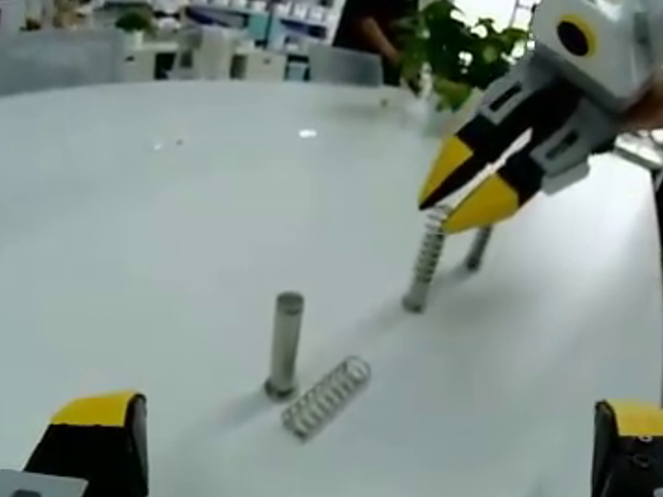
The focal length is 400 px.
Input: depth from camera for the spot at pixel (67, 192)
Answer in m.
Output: 0.322 m.
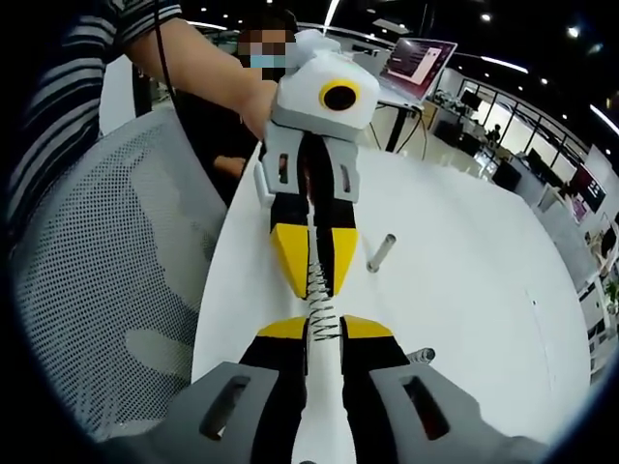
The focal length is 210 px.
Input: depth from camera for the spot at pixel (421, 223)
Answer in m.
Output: 0.327 m.
